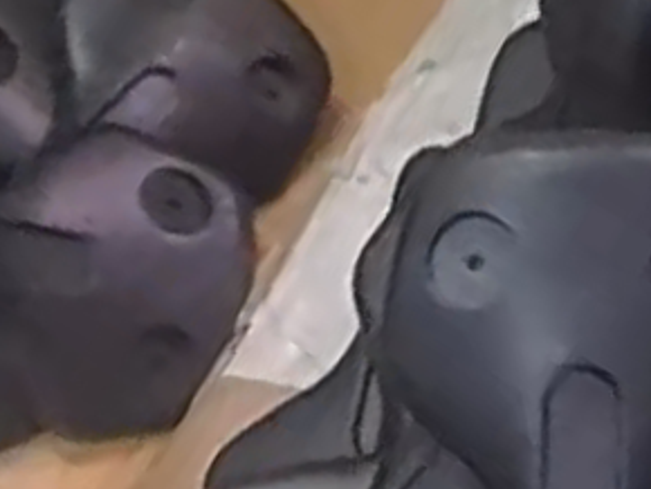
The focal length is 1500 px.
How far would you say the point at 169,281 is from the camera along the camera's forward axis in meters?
0.83

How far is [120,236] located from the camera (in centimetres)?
82.5

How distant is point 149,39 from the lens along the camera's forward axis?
91.2cm

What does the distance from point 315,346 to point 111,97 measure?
0.21 m

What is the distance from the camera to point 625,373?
0.58 meters

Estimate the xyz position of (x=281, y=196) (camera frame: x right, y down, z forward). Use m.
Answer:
(-0.026, -0.029, 0.912)

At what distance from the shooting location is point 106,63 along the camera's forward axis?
3.007 feet

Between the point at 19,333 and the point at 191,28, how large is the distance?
0.23 m

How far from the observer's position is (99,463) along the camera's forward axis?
0.82m

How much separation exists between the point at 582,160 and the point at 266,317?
0.27 m

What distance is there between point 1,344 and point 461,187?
12.16 inches

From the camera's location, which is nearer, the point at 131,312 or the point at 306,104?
the point at 131,312

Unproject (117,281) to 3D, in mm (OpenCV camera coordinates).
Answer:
(-110, 20, 811)

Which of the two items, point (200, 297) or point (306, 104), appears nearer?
point (200, 297)

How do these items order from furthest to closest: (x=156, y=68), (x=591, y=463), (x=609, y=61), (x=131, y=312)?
(x=156, y=68) → (x=131, y=312) → (x=609, y=61) → (x=591, y=463)

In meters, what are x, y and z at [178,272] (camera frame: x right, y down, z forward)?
(-0.080, 0.016, 0.830)

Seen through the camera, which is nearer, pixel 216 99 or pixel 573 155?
pixel 573 155

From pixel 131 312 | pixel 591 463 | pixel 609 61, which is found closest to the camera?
pixel 591 463

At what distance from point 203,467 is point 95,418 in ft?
0.37

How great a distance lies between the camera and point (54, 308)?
800mm

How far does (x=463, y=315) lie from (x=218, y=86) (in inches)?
13.85

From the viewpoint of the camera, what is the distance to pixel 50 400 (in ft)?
2.71

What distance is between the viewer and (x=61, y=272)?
80.0cm
